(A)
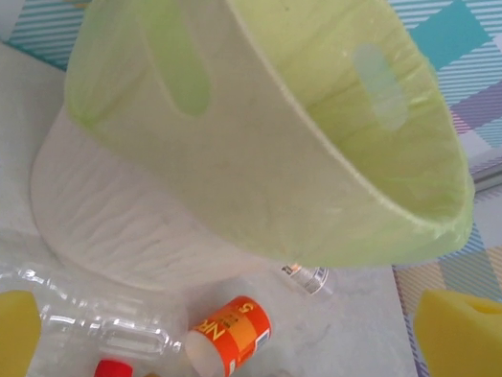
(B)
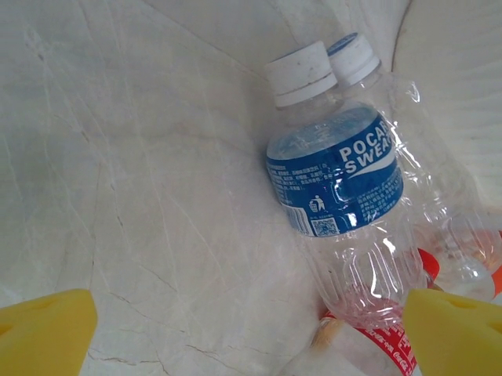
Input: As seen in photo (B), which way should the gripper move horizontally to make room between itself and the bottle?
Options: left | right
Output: left
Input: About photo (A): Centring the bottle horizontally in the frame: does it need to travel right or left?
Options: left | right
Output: right
